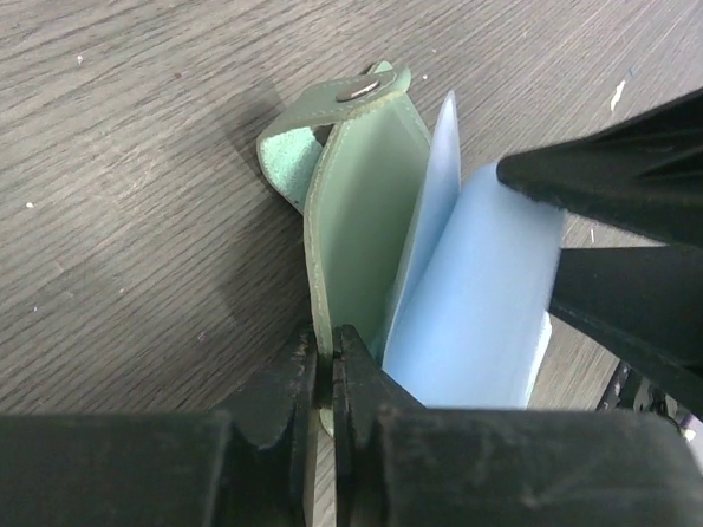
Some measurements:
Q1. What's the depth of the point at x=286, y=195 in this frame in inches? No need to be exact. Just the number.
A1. 6

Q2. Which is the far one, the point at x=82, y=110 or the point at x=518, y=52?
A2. point at x=518, y=52

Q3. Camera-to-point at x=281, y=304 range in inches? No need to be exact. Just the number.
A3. 6

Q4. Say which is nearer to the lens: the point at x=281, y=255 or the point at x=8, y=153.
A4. point at x=8, y=153

